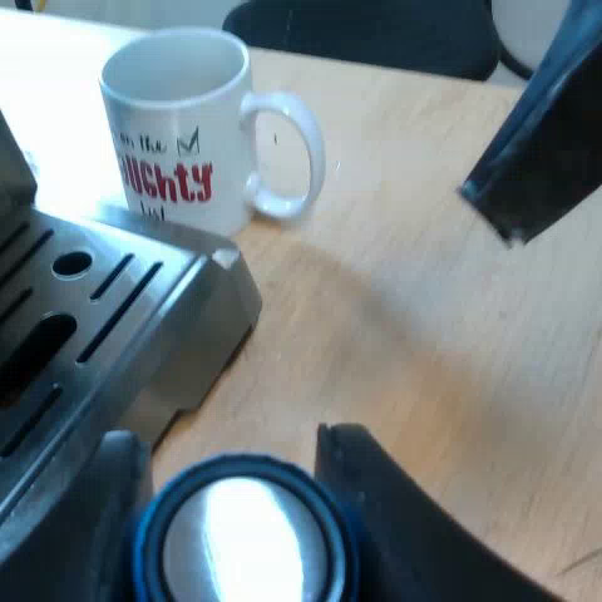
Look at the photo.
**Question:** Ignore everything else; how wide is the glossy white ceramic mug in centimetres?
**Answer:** 10 cm

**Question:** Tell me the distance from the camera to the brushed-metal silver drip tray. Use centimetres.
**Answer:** 34 cm

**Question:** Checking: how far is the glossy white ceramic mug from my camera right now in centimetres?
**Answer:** 38 cm

